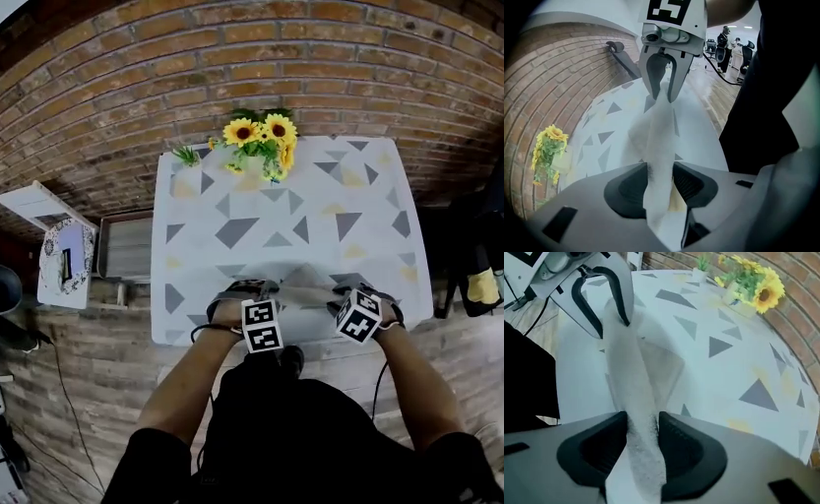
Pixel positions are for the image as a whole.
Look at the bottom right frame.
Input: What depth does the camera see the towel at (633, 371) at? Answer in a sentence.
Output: The towel at (633, 371) sits 13.1 cm from the camera.
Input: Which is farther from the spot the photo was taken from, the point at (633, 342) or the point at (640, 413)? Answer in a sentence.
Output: Of the point at (633, 342) and the point at (640, 413), the one sitting further away is the point at (633, 342).
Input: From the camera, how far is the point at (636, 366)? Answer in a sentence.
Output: In this image, the depth of the point at (636, 366) is roughly 13.5 cm.
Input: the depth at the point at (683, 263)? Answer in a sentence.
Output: The distance from the camera to the point at (683, 263) is 45.8 cm.
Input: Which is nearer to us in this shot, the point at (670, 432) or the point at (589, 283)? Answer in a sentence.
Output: Checking the point at (670, 432) against the point at (589, 283), the one with less depth is the point at (670, 432).
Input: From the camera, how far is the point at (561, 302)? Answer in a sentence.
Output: In this image, the depth of the point at (561, 302) is roughly 9.0 cm.
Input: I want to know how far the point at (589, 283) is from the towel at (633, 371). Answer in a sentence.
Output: The direct distance between the point at (589, 283) and the towel at (633, 371) works out to 36.4 cm.
